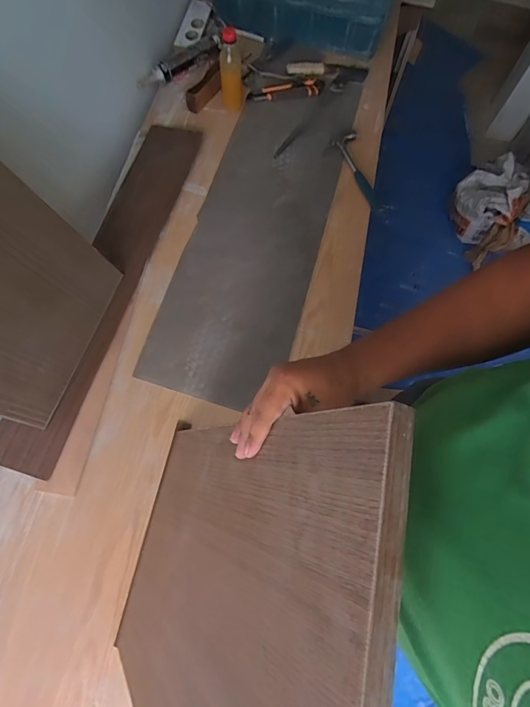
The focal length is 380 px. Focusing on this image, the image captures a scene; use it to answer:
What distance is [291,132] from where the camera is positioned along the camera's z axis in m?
0.976

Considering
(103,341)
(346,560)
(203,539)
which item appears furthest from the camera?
(103,341)

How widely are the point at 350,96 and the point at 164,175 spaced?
1.839 feet

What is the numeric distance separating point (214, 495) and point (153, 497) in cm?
28.0

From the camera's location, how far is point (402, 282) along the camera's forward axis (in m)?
1.510

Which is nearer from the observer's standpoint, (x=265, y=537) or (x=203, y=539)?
(x=265, y=537)

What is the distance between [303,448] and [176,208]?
0.764 metres

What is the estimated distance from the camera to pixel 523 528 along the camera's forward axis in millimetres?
200

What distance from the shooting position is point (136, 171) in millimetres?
893

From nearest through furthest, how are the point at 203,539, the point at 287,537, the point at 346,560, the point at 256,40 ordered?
the point at 346,560 → the point at 287,537 → the point at 203,539 → the point at 256,40

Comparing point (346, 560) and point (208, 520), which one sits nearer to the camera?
point (346, 560)

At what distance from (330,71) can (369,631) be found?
128.1 cm

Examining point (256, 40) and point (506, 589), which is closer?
point (506, 589)

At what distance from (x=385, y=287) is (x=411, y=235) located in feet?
0.868

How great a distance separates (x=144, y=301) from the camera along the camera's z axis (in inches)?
31.69

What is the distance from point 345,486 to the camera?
10.30 inches

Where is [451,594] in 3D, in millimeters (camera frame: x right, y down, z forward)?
(110, 143, 227)

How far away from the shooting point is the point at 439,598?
0.236 m

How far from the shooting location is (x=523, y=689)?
17.4 centimetres

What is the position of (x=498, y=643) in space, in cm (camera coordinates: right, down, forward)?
(11.7, 14.5, 19.1)

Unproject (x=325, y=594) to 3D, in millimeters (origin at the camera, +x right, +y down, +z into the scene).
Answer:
(38, 154, 245)

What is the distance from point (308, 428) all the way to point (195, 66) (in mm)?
1142

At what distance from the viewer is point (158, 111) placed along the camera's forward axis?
100.6 centimetres
